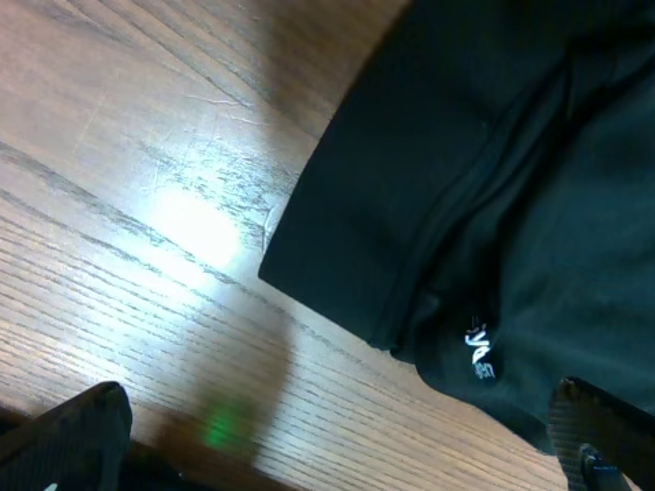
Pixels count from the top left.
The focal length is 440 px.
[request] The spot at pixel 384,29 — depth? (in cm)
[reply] Maybe 18.0 centimetres.
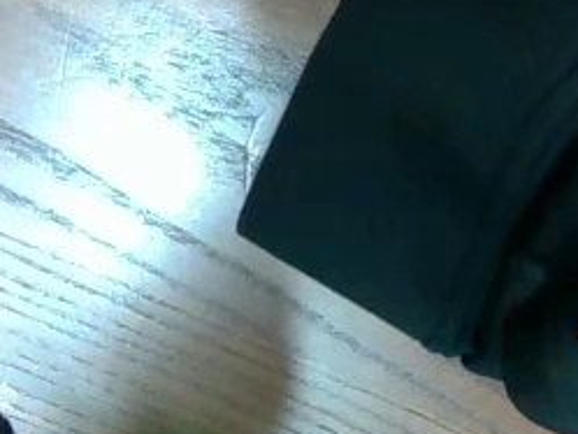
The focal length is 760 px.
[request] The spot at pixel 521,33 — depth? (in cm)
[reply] Maybe 18.8 centimetres.
